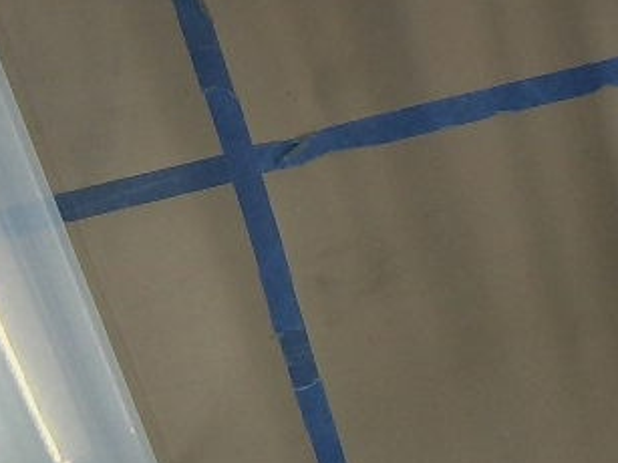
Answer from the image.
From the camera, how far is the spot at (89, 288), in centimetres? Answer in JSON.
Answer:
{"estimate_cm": 32.9}
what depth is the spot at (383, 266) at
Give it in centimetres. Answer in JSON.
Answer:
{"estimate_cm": 32.3}
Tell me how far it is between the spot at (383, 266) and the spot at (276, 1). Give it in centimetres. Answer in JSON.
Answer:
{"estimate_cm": 9.6}
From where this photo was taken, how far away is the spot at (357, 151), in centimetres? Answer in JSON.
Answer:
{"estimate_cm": 30.9}
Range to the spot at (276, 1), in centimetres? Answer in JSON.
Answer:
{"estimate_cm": 29.4}
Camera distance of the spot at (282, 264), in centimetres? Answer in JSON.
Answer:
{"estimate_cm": 32.4}
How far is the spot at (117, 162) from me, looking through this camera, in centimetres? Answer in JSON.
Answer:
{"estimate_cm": 31.3}
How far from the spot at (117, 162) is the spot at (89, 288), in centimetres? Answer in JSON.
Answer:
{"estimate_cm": 4.6}
